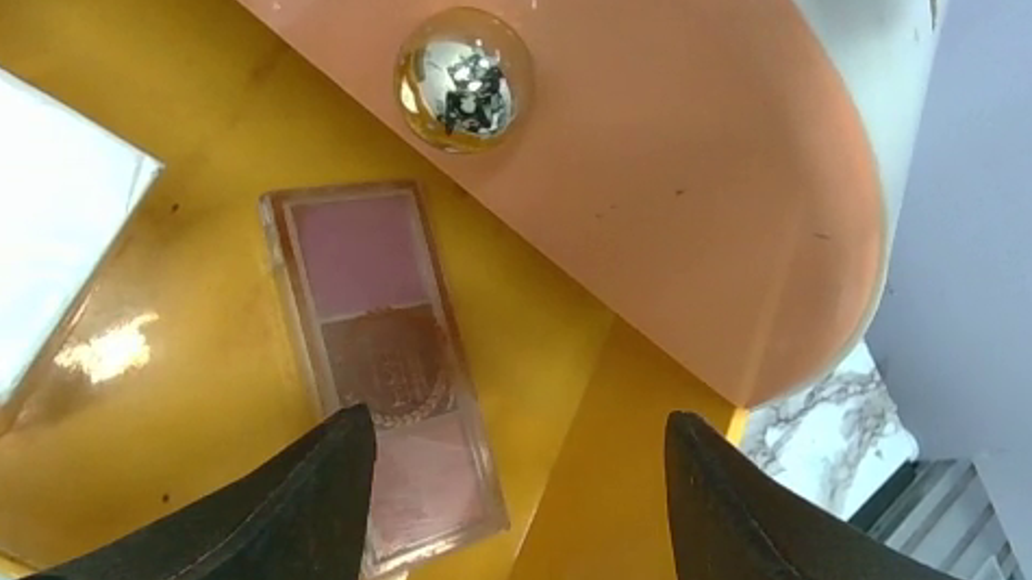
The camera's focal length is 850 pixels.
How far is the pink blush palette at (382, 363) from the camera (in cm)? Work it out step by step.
Real size ~ 10.4 cm
Edges: (334, 187), (436, 555)
Apparent size = sqrt((436 - 334)**2 + (555 - 187)**2) = 382 px
Depth = focal length * real size / apparent size = 850 * 10.4 / 382 = 23.1 cm
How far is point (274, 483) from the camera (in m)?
0.107
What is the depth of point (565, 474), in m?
0.258
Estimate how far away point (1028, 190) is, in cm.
45.9
